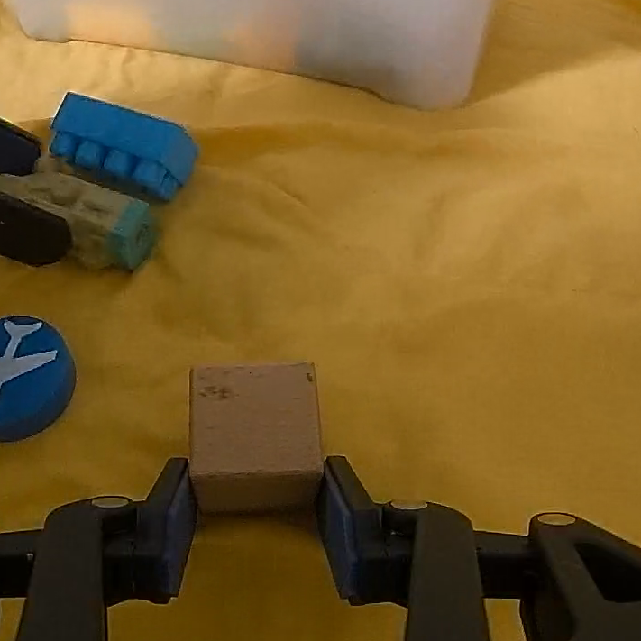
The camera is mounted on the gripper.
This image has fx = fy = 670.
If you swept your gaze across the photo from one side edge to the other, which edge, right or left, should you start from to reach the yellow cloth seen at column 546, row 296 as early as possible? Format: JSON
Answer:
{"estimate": "right"}
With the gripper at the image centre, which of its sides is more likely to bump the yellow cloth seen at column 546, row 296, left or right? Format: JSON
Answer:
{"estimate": "right"}
